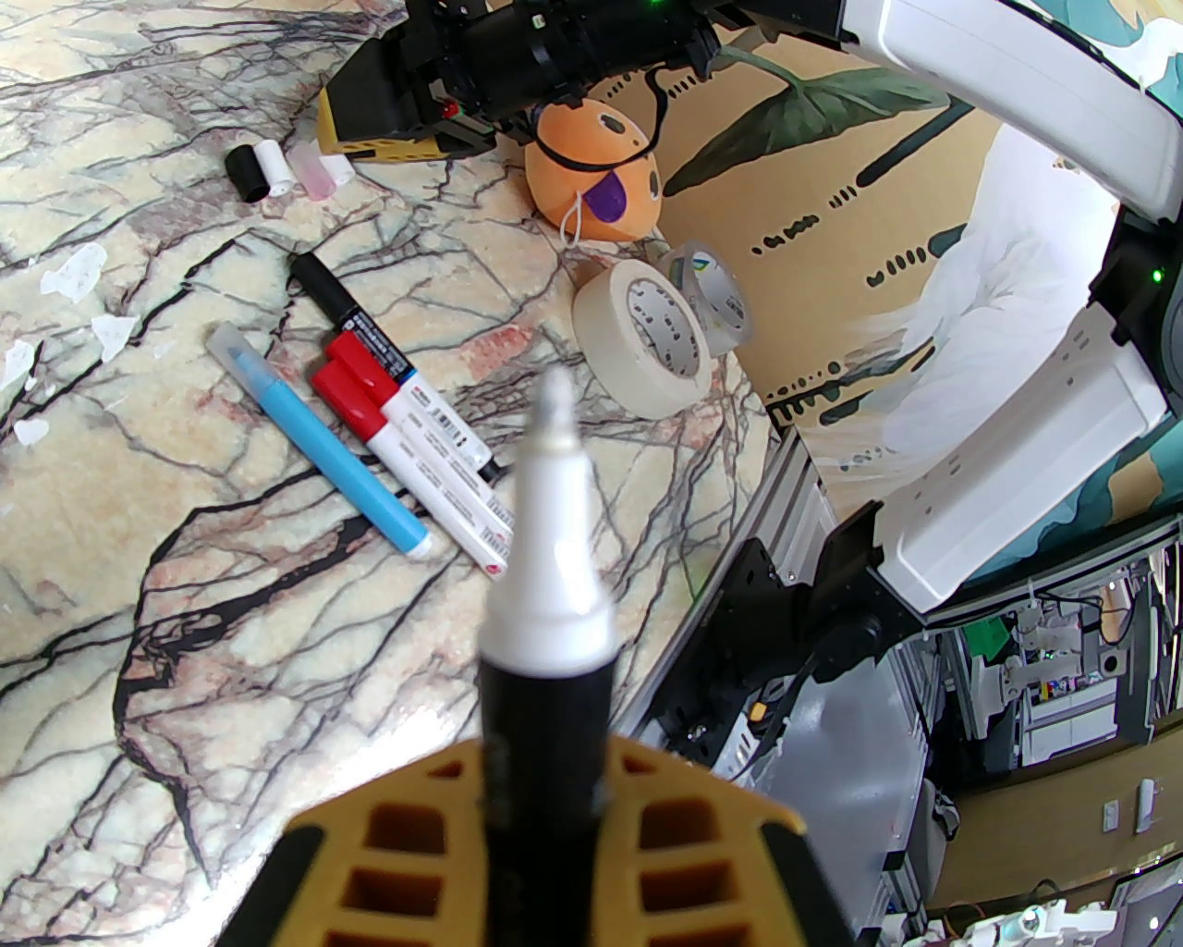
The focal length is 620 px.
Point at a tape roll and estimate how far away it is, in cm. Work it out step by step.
Position in the image: (639, 333)
Endpoints: (604, 272), (679, 410)
Apparent span = sqrt((679 - 604)^2 + (410 - 272)^2) = 157 px
Actual span ≈ 10.8 cm
Distance = focal length * actual span / apparent span = 620 * 10.8 / 157 = 42.6 cm
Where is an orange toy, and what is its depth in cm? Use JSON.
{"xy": [622, 202], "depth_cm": 37.5}
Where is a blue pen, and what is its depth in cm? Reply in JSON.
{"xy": [227, 343], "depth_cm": 23.2}
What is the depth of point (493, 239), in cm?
39.2
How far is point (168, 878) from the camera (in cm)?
14.5
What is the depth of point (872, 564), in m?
0.30
